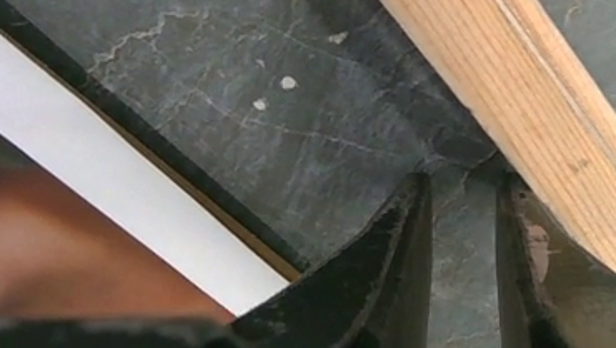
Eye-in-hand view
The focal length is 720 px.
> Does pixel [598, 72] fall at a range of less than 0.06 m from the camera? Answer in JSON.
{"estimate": false}
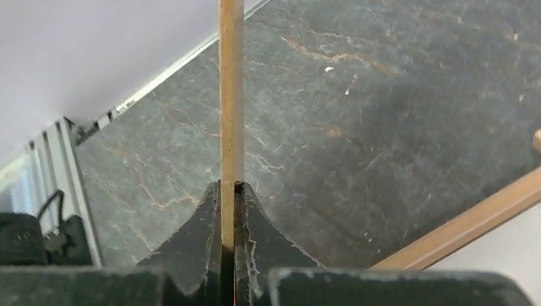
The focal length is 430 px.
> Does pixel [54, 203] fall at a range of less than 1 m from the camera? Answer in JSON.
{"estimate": true}
